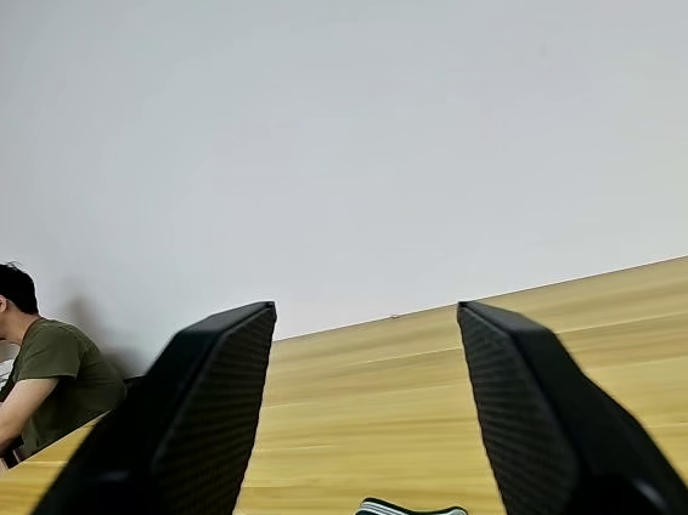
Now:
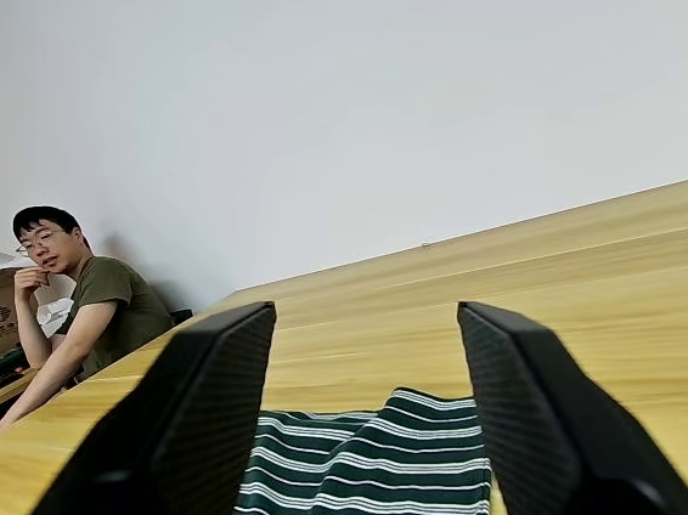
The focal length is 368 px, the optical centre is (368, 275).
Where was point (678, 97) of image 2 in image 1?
[620, 193]
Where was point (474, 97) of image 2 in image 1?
[439, 184]
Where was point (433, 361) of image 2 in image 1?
[402, 460]
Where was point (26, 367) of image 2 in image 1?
out of view
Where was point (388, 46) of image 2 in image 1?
[359, 135]
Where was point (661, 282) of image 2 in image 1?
[617, 378]
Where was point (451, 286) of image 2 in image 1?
[420, 367]
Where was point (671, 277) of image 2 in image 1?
[626, 373]
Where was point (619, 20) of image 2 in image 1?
[564, 126]
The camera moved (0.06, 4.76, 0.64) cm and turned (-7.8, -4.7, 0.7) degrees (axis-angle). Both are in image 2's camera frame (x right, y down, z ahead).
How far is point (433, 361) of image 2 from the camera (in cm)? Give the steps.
Match in image 1: (402, 460)
Lens distortion: small
With the camera's turn undone = (402, 460) rotated by (7.8, 4.7, -0.7) degrees = (432, 402)
Shift in y = 402 − 361 = 41 px
Pixels from centre = 402 − 275 = 127 px
Depth = (focal length × move down − pixels from centre × move ahead) / shift = (368 × 4.76 − 127 × 0.64) / 41 = (1751.68 − 81.28) / 41 = 1670.4 / 41 = 40.7 cm
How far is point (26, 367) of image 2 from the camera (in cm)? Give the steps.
Match in image 1: out of view, so can't triangulate
Depth by eye ≈ 119.0 cm
